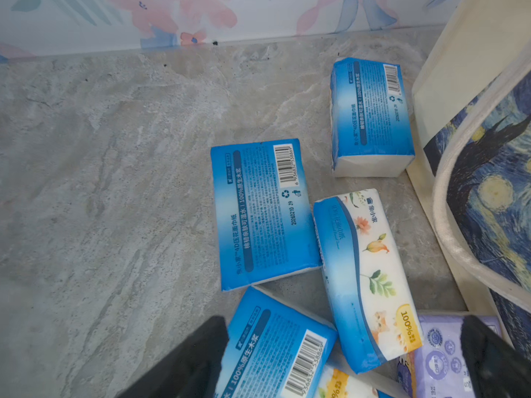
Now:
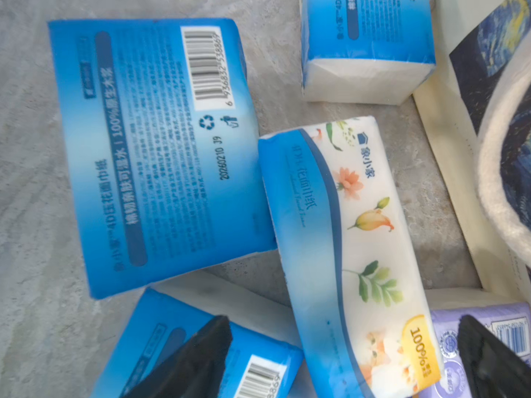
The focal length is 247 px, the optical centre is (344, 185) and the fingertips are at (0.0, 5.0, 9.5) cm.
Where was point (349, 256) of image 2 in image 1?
[364, 266]
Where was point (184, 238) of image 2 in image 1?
[272, 256]
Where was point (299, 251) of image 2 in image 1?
[336, 262]
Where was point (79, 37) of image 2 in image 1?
[226, 153]
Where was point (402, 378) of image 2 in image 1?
[396, 341]
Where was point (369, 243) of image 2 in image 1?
[375, 259]
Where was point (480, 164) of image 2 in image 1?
[434, 213]
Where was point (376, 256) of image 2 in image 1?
[379, 267]
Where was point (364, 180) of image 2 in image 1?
[371, 223]
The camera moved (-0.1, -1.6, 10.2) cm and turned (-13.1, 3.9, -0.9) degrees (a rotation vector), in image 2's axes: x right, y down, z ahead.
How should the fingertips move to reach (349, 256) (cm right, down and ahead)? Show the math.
In image 1: (364, 266)
Lens distortion: small
With the camera's turn undone = (364, 266) rotated by (13.1, -3.9, 0.9) degrees = (346, 207)
Disparity in y = 207 - 256 = -49 px
Pixels from centre = 207 - 185 = 22 px
Depth = (focal length × move down - pixels from centre × move ahead) / disparity = (247 × (-1.6) - 22 × 10.2) / (-49) = (-395.2 - 224.4) / (-49) = -619.6 / (-49) = 12.6 cm
Right of the camera ≈ 0.3 cm
Down from the camera ≈ 3.4 cm
Offset = (right, down, depth) - fingertips = (0.3, 3.4, 12.6) - (0.0, 5.0, 9.5) = (0.3, -1.6, 3.1) cm
Between the fingers? no
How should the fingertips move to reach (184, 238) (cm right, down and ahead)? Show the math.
In image 1: (272, 256)
Lens distortion: small
With the camera's turn undone = (272, 256) rotated by (13.1, -3.9, 0.9) degrees = (256, 197)
Disparity in x = 256 - 184 = 72 px
Pixels from centre = 256 - 344 = -88 px
Depth = (focal length × move right - pixels from centre × move ahead) / disparity = (247 × (-0.1) - (-88) × 10.2) / 72 = (-24.7 - (-897.6)) / 72 = 872.9 / 72 = 12.1 cm
Right of the camera ≈ -7.9 cm
Down from the camera ≈ 2.4 cm
Offset = (right, down, depth) - fingertips = (-7.9, 2.4, 12.1) - (0.0, 5.0, 9.5) = (-7.9, -2.6, 2.6) cm
Between the fingers? no
